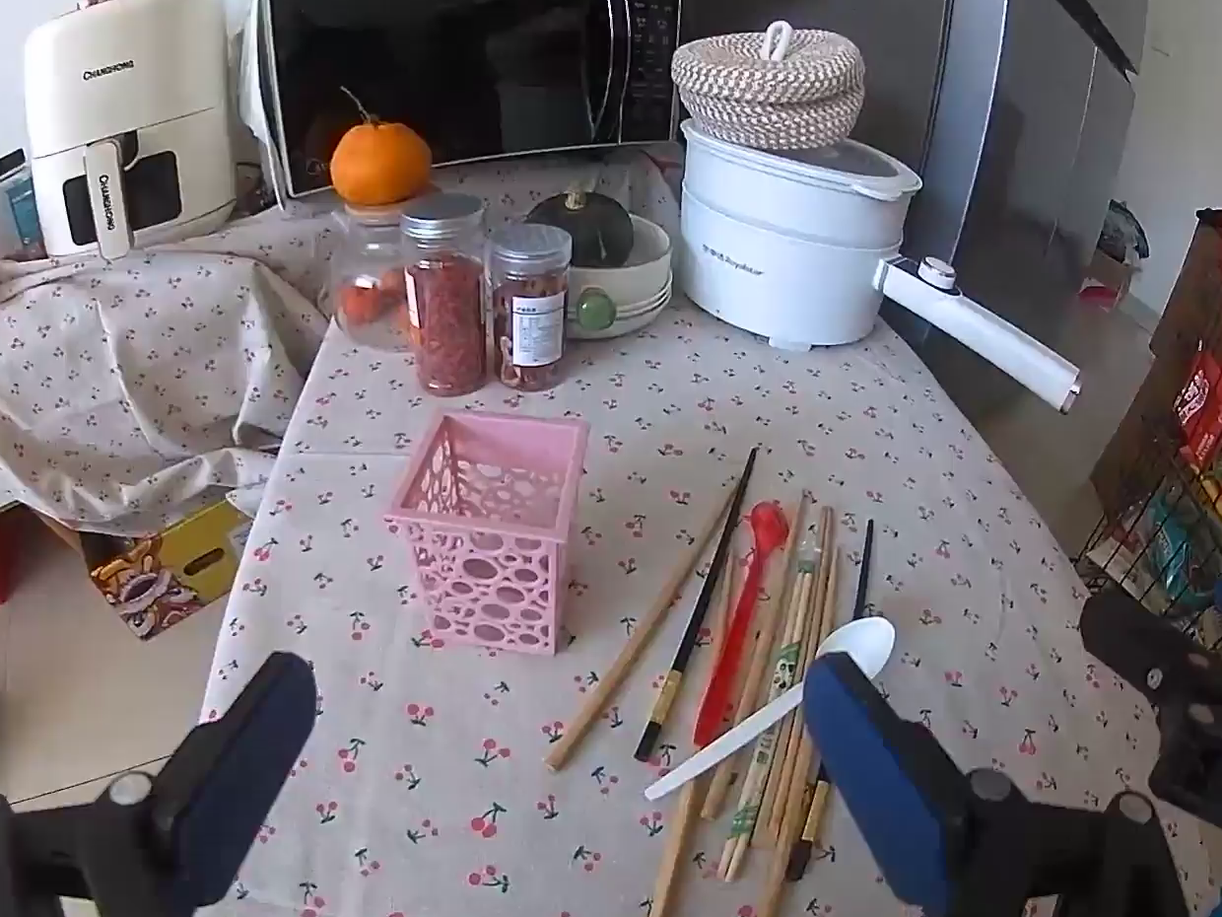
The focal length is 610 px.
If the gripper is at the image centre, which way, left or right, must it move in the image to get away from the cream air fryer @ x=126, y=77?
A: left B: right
B
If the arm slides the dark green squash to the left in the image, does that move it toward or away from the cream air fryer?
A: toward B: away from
A
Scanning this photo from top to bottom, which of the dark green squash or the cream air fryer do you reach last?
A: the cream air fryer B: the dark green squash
B
